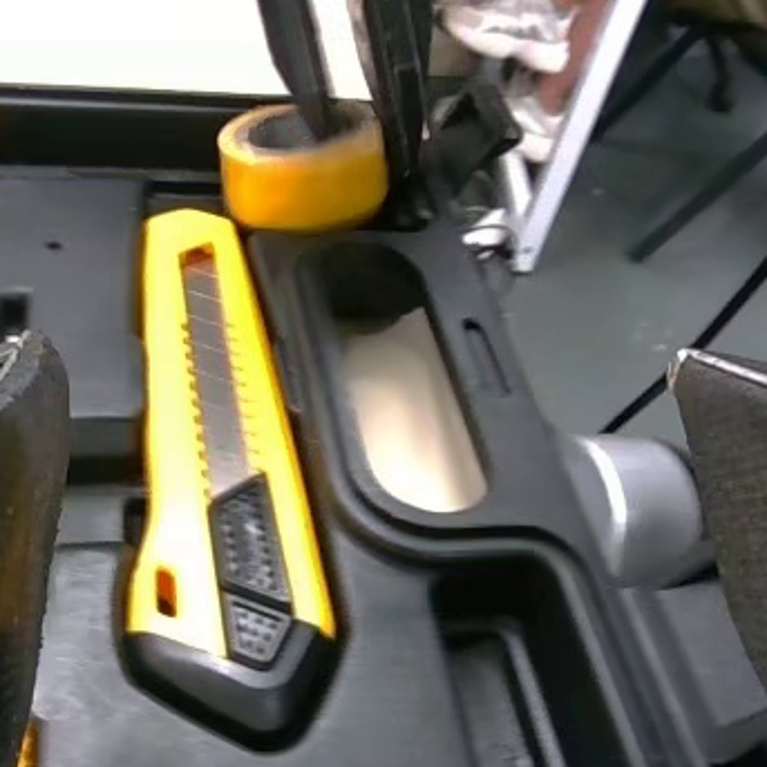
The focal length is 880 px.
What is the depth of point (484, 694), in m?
0.174
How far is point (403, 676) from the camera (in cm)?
15.6
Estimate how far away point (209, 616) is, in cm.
15.7
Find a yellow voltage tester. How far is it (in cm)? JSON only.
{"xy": [226, 602], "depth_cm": 15.9}
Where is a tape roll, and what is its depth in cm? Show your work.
Location: (287, 182)
Opposite edges: (223, 171), (386, 165)
Span in pixels = sqrt((386 - 223)^2 + (171 - 165)^2) = 163 px
Actual span ≈ 4.3 cm
Depth = focal length * actual span / span in pixels = 880 * 4.3 / 163 = 23.2 cm
